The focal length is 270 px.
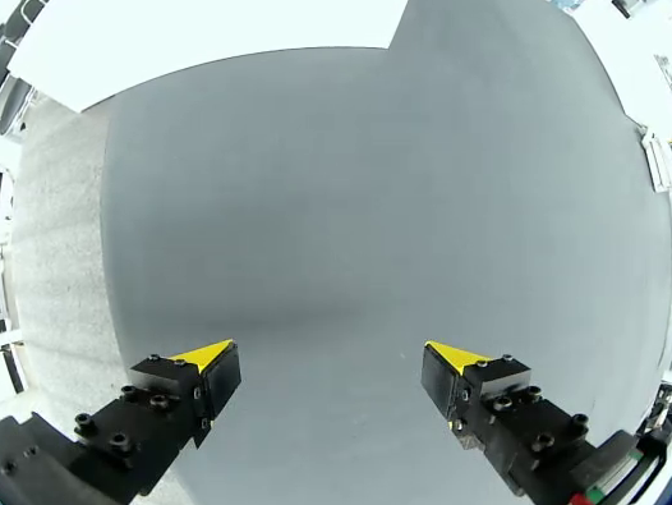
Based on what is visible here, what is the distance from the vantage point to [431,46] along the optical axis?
0.223 metres

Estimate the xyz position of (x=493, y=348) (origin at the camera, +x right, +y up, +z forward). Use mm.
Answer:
(155, -94, 221)

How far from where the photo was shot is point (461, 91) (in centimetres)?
22.4

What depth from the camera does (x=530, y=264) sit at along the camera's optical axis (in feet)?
0.741

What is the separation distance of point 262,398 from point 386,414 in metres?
0.113

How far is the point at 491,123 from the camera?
22.6cm

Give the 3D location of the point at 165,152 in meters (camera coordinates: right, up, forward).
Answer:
(-0.157, 0.092, 0.201)

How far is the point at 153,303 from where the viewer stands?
19.9 cm

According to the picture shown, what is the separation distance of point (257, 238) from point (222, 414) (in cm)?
16.8

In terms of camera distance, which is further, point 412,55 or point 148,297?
point 412,55

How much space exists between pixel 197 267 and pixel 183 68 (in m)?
0.203

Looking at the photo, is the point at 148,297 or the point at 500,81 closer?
the point at 148,297

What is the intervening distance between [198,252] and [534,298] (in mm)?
327

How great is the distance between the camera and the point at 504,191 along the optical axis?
0.736 ft

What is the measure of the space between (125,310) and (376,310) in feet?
0.765

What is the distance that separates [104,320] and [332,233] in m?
0.249

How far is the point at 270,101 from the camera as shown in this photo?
8.24 inches

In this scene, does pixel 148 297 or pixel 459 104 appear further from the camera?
pixel 459 104

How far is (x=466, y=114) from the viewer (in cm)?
22.3

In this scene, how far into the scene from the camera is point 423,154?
21.9 centimetres

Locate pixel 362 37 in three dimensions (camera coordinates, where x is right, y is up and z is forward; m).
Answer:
(0.026, 0.202, 0.194)
